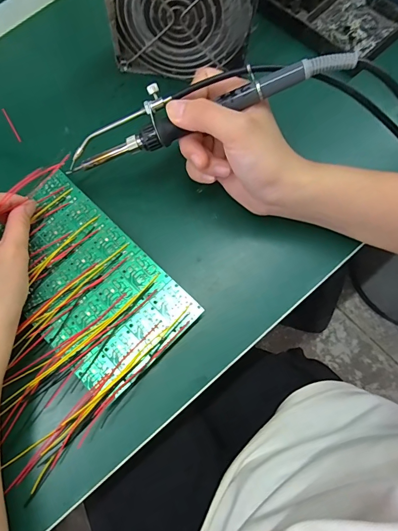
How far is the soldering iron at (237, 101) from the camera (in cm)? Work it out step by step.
Edges: (71, 167), (359, 57)
True size parallel to the image plane ≈ 22.3 cm
Size in the image = sqrt((359 - 71)^2 + (167 - 57)^2) = 308 px
Focal length ≈ 360 px
Distance from the camera = focal length * true size / size in the image = 360 * 22.3 / 308 = 26.1 cm
